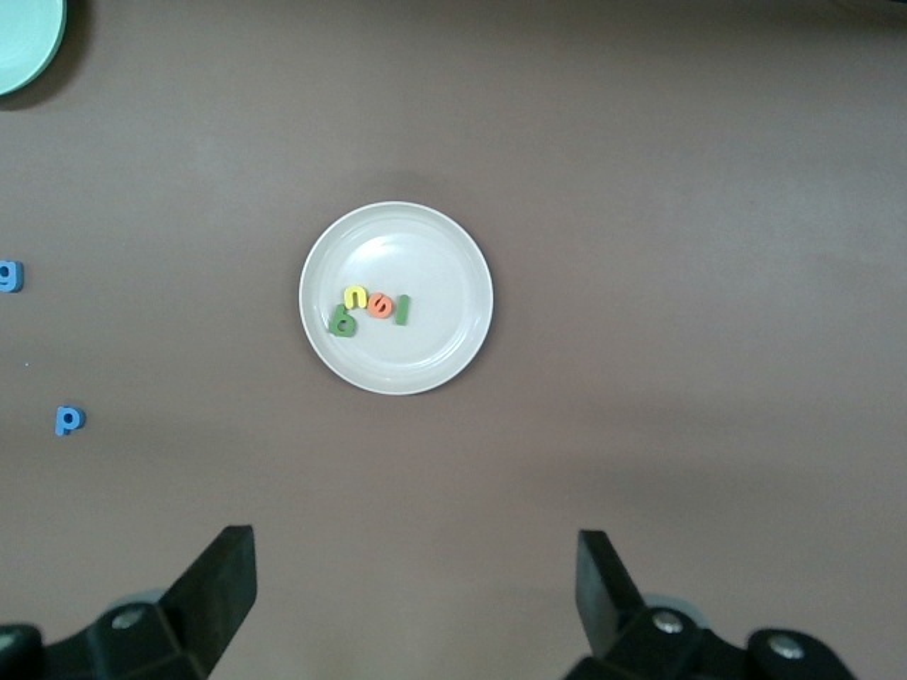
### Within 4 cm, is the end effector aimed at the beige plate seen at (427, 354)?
yes

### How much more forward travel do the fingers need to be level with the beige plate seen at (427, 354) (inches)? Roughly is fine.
About 17 in.

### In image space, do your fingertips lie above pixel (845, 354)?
No.

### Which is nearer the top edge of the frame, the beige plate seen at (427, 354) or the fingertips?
The beige plate seen at (427, 354).

